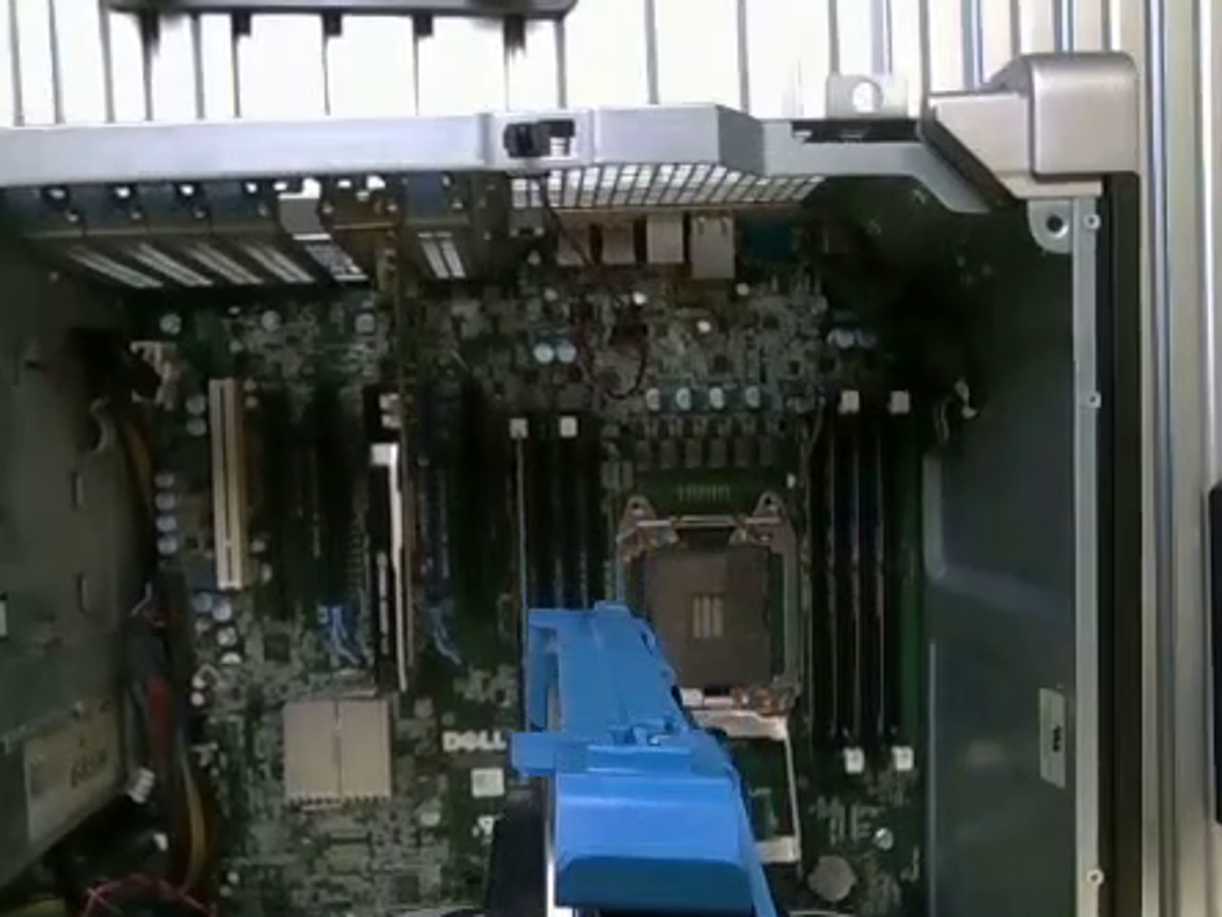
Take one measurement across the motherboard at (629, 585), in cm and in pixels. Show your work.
True span ≈ 32.0 cm
Edges: (159, 588), (919, 584)
Span in the image = √((919 − 159)² + (588 − 584)²) = 760 px
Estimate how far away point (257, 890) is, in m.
0.471
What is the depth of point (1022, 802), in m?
0.378
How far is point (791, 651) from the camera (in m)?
0.463
